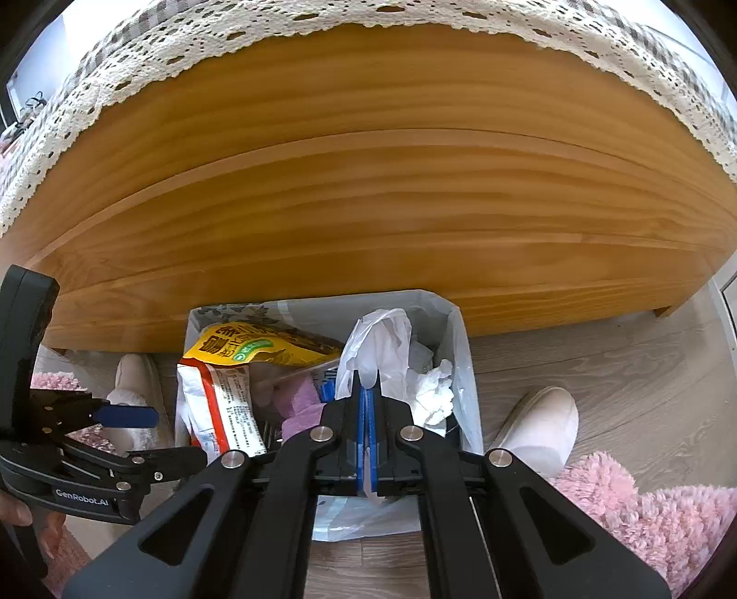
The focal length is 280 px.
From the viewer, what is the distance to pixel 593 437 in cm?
31.1

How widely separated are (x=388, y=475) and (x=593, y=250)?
0.254 metres

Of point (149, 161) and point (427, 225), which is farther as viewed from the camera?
point (427, 225)

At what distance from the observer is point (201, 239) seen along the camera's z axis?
6.77 inches

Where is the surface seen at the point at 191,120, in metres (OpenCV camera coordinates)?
(-0.086, -0.091, 0.097)

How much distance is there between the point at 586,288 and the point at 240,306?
0.369m

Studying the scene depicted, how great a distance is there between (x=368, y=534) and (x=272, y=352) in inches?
6.41

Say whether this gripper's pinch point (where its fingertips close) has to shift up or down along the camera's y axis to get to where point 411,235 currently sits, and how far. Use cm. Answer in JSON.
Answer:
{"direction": "up", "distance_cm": 8.3}

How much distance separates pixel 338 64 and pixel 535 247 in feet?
0.621

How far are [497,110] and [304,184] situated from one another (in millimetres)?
109

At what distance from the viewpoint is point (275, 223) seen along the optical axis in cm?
16.8

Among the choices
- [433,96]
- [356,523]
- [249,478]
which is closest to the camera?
[249,478]

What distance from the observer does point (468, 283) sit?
0.774ft

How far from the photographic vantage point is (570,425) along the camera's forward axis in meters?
0.285

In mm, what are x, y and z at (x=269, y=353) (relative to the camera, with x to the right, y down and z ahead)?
(-72, 36, 200)

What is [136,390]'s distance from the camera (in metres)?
0.339

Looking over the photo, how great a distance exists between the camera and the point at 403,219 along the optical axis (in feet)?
0.560

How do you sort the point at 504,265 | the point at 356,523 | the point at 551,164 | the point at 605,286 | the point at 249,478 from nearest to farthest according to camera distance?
1. the point at 249,478
2. the point at 551,164
3. the point at 356,523
4. the point at 504,265
5. the point at 605,286

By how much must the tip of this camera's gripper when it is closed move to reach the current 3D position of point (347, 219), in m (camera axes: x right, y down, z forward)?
(-0.013, -0.089, 0.040)

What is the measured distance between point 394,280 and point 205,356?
15.9 cm

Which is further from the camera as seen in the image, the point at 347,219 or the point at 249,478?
the point at 347,219

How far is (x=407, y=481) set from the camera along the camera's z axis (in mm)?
67

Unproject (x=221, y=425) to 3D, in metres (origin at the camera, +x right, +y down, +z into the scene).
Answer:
(-0.115, 0.095, 0.190)

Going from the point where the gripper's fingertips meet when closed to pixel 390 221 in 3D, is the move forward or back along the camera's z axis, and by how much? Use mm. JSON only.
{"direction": "forward", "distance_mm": 43}

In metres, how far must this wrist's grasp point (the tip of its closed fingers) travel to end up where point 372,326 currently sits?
0.030

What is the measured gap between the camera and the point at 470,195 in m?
0.153

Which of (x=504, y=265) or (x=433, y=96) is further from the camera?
(x=504, y=265)
